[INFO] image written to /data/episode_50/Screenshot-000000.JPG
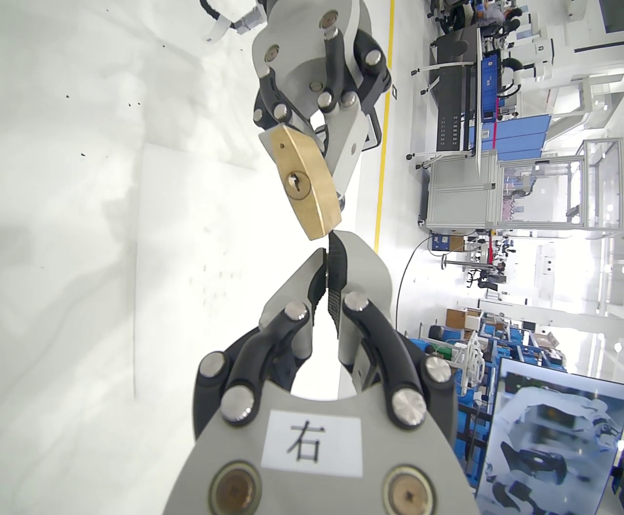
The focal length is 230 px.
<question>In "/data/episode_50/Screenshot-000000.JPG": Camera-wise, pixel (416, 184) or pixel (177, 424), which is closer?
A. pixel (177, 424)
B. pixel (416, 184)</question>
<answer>A. pixel (177, 424)</answer>
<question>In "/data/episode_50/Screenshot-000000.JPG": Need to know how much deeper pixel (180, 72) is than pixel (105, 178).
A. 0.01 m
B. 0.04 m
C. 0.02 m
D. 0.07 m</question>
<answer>B. 0.04 m</answer>
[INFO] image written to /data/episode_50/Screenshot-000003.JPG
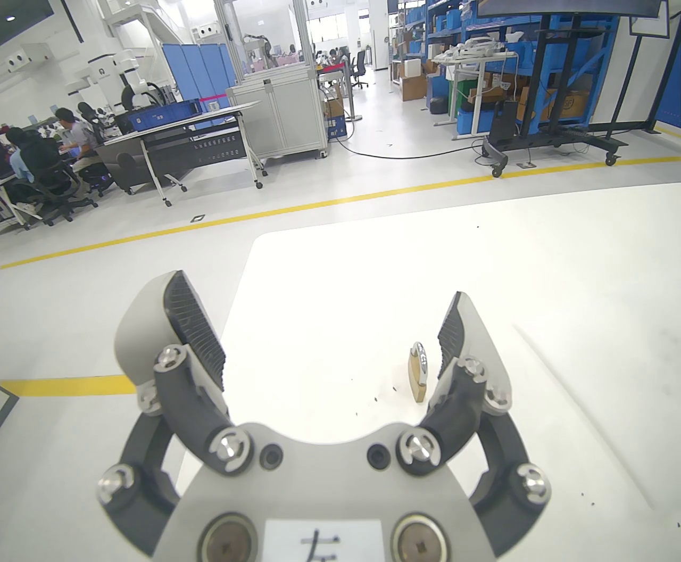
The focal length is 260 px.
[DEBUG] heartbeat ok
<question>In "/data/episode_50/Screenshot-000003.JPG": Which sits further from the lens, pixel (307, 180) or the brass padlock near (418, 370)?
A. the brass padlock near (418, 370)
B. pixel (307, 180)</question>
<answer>B. pixel (307, 180)</answer>
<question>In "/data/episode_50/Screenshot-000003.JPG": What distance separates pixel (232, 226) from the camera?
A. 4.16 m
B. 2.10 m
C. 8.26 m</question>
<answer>B. 2.10 m</answer>
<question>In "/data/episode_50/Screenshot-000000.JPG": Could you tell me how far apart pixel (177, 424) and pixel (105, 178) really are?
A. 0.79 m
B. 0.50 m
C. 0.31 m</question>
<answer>C. 0.31 m</answer>
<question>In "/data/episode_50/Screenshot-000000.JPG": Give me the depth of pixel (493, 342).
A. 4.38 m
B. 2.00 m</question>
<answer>A. 4.38 m</answer>
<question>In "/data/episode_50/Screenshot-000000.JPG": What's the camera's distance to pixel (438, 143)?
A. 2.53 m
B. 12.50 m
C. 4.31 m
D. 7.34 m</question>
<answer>A. 2.53 m</answer>
